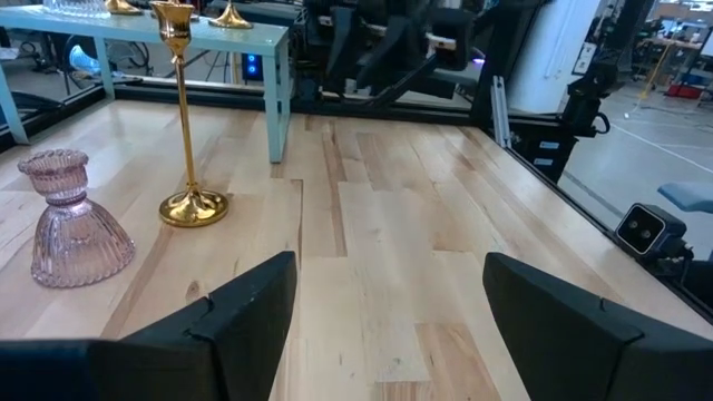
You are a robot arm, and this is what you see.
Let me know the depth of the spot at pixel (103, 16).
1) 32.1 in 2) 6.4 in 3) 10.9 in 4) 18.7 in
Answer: 4
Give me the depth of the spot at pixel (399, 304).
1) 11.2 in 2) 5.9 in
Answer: 1
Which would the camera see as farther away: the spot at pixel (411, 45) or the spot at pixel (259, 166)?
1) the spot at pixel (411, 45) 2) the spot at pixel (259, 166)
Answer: 2
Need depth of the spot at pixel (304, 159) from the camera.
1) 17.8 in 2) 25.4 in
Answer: 1
